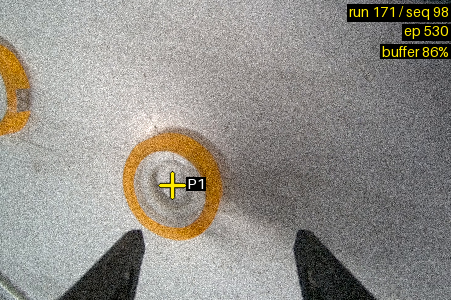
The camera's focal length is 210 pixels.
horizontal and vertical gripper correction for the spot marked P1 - 0.027 metres to the left, 0.008 metres up
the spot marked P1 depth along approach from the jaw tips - 0.026 metres
